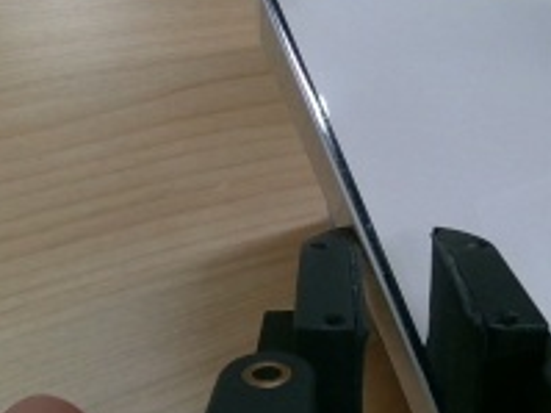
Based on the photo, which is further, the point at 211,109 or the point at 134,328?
the point at 211,109

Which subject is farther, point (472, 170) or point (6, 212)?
point (6, 212)

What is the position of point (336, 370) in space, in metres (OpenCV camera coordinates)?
(0.008, 0.021, 0.076)

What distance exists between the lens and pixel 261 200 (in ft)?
0.673

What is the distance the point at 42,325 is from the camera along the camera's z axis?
6.55 inches

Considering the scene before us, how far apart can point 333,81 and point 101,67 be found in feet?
0.330

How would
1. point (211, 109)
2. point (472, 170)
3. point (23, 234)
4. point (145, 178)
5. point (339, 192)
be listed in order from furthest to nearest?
point (211, 109) > point (145, 178) > point (23, 234) > point (472, 170) > point (339, 192)

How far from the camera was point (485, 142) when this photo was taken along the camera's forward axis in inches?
6.50

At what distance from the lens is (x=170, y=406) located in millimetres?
160

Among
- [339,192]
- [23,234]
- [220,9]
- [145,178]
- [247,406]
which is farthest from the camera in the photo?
[220,9]

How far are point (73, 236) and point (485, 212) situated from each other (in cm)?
11.8

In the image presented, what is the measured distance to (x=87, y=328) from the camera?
0.552ft

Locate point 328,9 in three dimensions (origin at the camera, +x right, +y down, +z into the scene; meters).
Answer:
(0.015, -0.056, 0.175)

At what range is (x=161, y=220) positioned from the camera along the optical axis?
0.634ft

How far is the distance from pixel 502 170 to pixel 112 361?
0.118m

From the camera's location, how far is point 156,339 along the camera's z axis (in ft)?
0.558

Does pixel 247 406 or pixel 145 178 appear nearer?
pixel 247 406

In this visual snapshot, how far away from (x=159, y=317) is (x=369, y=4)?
11.0 centimetres

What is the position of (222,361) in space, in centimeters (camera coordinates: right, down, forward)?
(-1.4, 4.4, 17.0)

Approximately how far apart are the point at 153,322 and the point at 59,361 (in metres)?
0.026

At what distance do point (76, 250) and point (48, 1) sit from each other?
0.360 feet

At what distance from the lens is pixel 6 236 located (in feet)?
0.589

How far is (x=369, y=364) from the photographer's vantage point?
17.7cm
